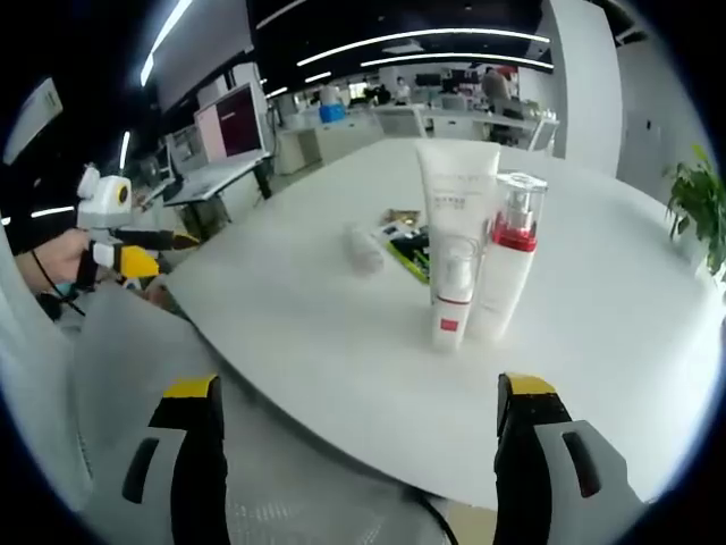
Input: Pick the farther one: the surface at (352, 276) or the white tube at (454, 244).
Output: The surface at (352, 276).
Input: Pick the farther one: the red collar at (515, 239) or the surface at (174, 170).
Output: The surface at (174, 170).
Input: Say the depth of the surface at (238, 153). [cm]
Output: 64.3 cm.
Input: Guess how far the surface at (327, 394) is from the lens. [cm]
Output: 21.3 cm.
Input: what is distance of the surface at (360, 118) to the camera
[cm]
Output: 246.9 cm.
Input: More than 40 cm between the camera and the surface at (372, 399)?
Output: No.
